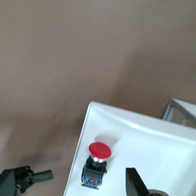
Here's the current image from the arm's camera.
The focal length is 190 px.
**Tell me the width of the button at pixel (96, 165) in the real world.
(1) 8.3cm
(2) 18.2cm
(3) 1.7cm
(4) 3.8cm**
(4)

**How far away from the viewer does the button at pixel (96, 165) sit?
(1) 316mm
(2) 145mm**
(1)

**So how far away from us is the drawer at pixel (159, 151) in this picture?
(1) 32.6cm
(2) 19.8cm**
(1)

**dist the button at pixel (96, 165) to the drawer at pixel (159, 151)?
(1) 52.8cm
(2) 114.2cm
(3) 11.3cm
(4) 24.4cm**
(3)

